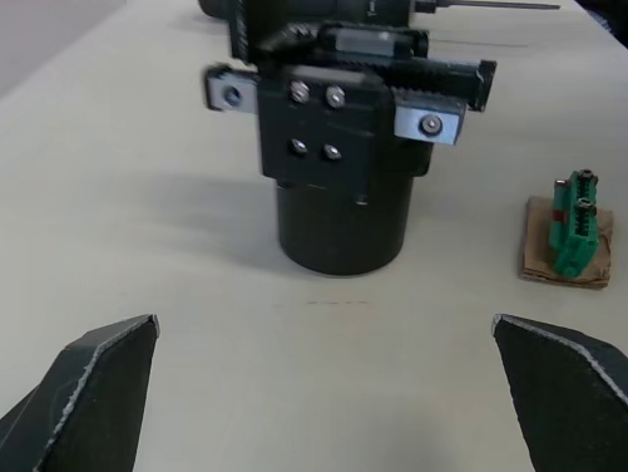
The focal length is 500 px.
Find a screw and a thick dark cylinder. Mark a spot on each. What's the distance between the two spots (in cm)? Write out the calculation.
Screw: pixel (300, 91), depth ≈ 12.9 cm
Thick dark cylinder: pixel (332, 232), depth ≈ 16.1 cm
Offset in the image plane ≈ 3.5 cm
Depth offset = 16.1 - 12.9 = 3.2 cm
Total distance = √(offset in the image plane² + depth offset²) = √(3.5² + 3.2²) = 4.7 cm
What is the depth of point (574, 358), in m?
0.076
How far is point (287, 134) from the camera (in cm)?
13.7
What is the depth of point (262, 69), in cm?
14.0
